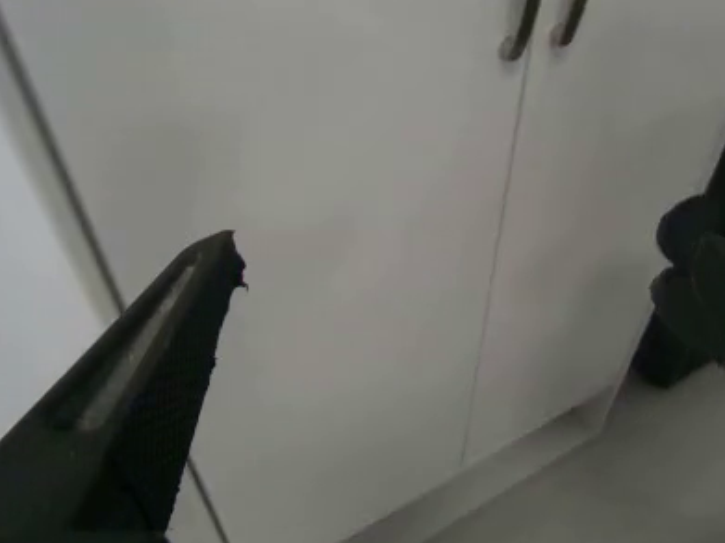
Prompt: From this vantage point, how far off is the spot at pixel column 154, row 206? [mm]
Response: 228 mm

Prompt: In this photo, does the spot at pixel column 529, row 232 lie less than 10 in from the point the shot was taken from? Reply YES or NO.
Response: NO

